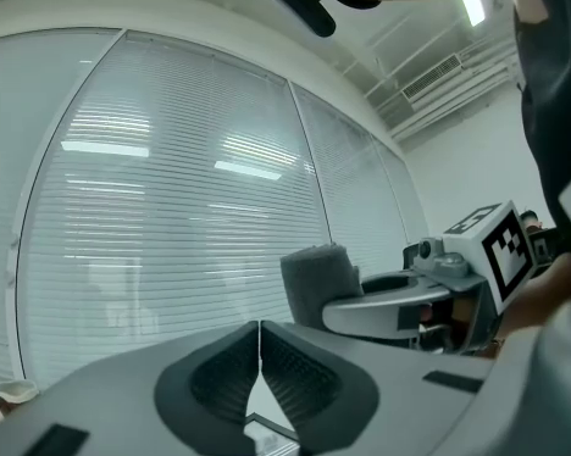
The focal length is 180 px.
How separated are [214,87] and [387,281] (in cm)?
95.6

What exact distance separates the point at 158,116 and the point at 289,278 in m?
0.700

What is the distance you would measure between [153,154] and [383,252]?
1.271 meters

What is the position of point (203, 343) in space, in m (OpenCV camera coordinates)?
(-0.033, 0.050, 0.065)

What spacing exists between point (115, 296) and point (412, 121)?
3154 millimetres

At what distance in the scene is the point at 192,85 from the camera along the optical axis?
0.601 metres

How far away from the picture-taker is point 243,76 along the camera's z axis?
82.2 centimetres

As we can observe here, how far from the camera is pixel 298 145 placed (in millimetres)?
887

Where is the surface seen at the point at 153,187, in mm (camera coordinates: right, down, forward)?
(-372, -119, 429)

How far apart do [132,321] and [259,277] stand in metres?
0.386

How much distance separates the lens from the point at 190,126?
0.552 meters

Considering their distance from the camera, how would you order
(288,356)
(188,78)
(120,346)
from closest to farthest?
(288,356) → (120,346) → (188,78)

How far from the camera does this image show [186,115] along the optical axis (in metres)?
0.551

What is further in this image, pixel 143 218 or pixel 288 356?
pixel 143 218

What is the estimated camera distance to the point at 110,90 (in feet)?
1.225

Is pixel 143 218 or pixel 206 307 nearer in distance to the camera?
pixel 143 218

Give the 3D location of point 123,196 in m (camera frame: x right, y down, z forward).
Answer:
(-0.428, -0.086, 0.371)

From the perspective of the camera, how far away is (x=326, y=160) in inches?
39.21

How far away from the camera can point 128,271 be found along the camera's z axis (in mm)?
345

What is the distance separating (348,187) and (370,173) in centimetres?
43.6

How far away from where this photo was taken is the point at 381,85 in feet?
6.673

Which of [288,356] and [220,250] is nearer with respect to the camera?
[288,356]

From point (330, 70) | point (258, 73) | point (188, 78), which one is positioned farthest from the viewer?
point (330, 70)
